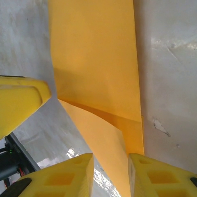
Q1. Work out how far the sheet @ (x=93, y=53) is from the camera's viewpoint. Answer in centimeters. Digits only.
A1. 11.7

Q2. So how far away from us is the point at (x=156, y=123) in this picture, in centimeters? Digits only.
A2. 9.6

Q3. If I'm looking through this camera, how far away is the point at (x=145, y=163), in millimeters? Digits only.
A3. 74

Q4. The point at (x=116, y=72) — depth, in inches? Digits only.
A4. 4.2

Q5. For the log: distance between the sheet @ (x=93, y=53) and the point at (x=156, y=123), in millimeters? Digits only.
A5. 65

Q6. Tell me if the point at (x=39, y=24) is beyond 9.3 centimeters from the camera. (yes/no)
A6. Yes.

